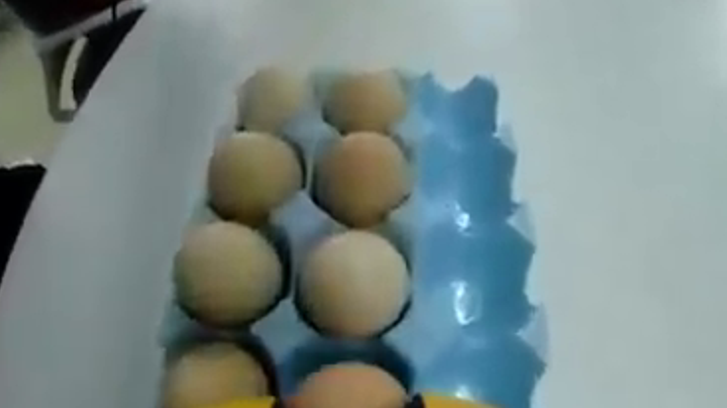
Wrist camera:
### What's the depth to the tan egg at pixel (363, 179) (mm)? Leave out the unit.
159

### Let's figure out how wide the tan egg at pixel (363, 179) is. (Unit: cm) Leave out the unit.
3.8

